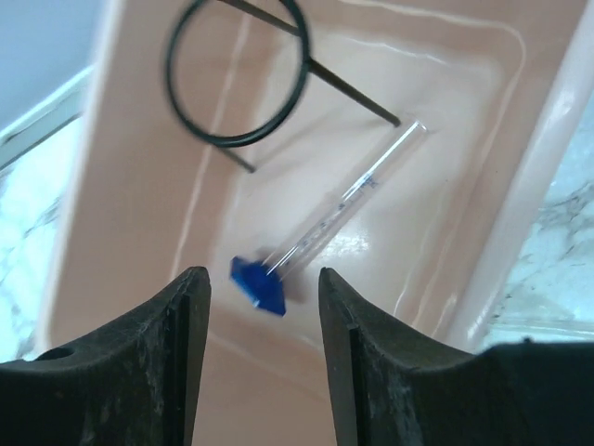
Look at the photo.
For this frame, decide whether the end effector is aligned with the blue hexagonal cap seen at (259, 283) to within 5 cm. Return JSON. Answer: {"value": false}
Depth estimate for the blue hexagonal cap seen at (259, 283), please. Give it in centimeters. Return JSON. Answer: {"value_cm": 29.1}
